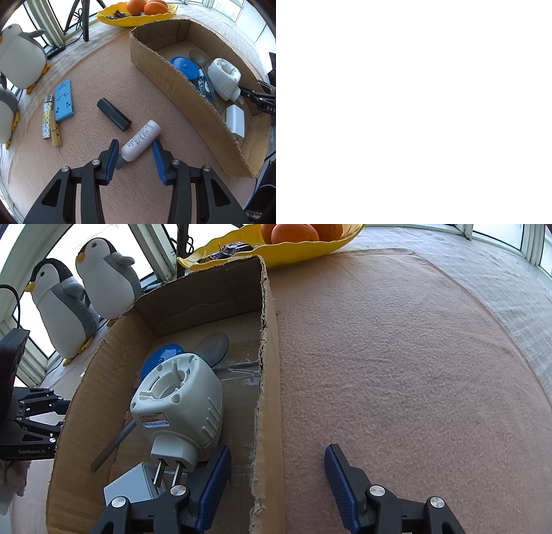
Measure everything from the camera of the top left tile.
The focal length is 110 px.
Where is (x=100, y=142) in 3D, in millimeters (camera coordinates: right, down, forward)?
(-48, 37, 132)

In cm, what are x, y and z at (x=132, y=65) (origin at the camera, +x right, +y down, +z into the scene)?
(-0.6, -8.4, 16.9)

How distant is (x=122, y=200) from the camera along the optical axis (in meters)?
0.107

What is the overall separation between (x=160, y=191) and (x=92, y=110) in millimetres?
147

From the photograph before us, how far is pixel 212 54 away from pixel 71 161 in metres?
0.327

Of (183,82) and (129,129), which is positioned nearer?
(183,82)

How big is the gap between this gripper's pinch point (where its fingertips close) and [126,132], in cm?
1.8

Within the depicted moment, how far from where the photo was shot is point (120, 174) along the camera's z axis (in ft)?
0.390

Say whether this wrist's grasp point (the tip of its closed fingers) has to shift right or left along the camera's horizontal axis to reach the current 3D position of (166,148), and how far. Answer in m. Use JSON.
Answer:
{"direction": "right", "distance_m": 0.039}

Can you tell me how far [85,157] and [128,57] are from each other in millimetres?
179

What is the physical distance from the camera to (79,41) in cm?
21.1

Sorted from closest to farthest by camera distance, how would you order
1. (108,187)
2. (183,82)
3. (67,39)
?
(183,82) → (108,187) → (67,39)

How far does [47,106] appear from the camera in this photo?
142 mm

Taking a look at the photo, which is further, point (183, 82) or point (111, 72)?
point (111, 72)

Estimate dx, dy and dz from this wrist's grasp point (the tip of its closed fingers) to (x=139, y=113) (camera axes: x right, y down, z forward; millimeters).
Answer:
(5, -37, 12)

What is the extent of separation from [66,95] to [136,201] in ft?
0.636

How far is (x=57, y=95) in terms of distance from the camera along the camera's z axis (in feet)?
0.499

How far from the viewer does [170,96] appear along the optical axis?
0.433ft

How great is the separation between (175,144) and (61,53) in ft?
1.137

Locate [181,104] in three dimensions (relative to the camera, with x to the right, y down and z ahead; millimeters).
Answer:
(56, -12, 123)

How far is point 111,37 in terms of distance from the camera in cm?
20.6

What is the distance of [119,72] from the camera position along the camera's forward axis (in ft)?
0.542

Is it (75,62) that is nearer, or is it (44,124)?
(44,124)

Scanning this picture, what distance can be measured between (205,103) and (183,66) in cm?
8.7

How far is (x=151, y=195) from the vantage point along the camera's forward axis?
108 mm

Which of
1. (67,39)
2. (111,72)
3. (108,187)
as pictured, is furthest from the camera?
(67,39)

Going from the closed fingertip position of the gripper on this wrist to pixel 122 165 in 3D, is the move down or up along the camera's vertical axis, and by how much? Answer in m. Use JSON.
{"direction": "down", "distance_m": 0.027}
